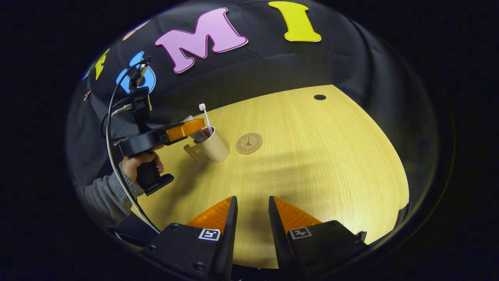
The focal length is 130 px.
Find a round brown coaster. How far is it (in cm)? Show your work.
Position in the image: (249, 143)
Edges: (236, 150), (261, 136)
Size in the image = √((261 - 236)² + (150 - 136)²) = 29 px
Physical size ≈ 9.1 cm
Depth = focal length × physical size / size in the image = 130 × 9.1 / 29 = 40.8 cm
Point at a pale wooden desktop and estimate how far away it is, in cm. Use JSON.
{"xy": [312, 156], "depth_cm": 28.2}
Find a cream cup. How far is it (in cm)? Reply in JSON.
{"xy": [213, 146], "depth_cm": 36.0}
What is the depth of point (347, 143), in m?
0.260
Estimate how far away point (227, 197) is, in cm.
28.2
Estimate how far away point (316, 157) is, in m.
0.273
